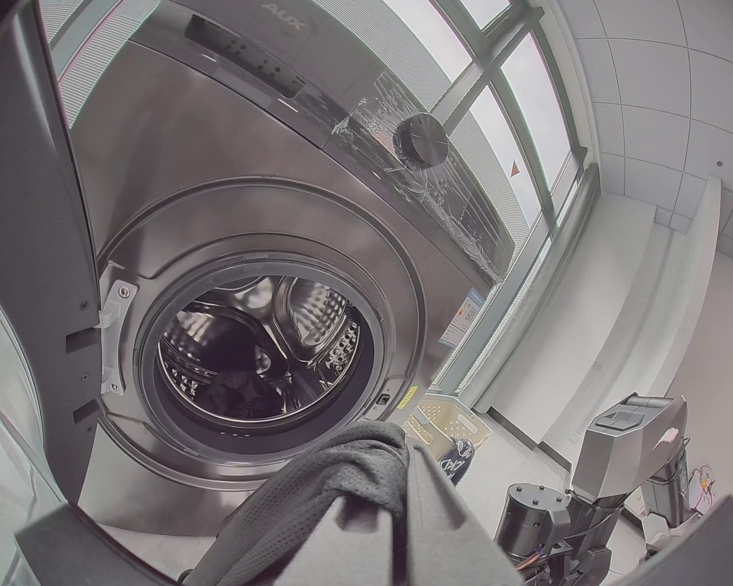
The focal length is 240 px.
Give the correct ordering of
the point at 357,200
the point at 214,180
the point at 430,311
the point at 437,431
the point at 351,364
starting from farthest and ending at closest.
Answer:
the point at 437,431, the point at 351,364, the point at 430,311, the point at 357,200, the point at 214,180

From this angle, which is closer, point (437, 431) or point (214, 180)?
point (214, 180)

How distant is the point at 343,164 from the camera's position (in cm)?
21.4

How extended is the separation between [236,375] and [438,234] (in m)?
0.42

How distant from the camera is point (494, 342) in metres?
1.93

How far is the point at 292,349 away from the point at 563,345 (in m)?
2.23

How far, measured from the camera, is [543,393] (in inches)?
65.71

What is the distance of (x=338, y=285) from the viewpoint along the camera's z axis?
10.46 inches

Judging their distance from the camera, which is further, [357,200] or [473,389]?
[473,389]

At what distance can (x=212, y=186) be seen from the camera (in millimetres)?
176

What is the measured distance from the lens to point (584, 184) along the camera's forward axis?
5.505 feet

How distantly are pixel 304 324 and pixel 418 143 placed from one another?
0.49 metres

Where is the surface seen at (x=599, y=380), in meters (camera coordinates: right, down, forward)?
(2.057, 0.747, 1.451)

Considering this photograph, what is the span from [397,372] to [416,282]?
0.531 ft

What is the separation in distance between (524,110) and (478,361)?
2046mm

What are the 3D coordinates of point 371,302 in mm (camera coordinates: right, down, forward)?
(6, 12, 298)

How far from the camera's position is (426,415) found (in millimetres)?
719

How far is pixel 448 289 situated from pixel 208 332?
507 millimetres

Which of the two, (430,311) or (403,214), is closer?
(403,214)

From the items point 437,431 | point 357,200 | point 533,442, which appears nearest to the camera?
point 357,200

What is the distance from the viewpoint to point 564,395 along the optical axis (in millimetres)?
1548

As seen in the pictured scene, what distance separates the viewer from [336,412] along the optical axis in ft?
1.24

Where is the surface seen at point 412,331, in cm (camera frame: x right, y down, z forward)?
(6.9, 5.9, 35.6)
